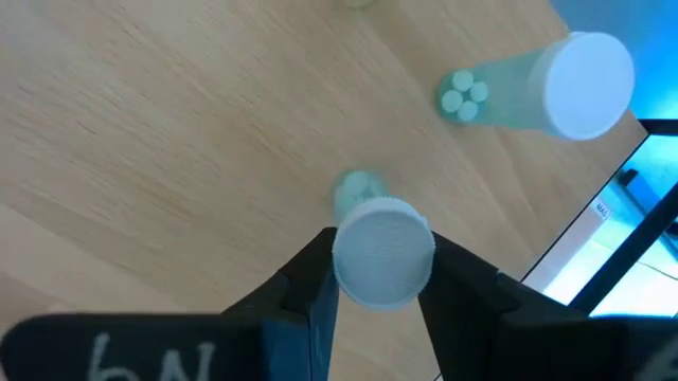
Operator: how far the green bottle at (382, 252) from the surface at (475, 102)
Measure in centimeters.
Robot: about 8.3 centimeters
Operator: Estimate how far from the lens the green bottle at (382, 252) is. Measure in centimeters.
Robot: about 8.6 centimeters
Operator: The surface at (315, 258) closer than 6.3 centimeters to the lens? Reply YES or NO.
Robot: NO
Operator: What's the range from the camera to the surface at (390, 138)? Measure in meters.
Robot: about 0.138 meters
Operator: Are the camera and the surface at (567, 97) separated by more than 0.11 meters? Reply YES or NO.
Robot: NO
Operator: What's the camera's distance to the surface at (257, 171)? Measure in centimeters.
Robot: about 12.8 centimeters
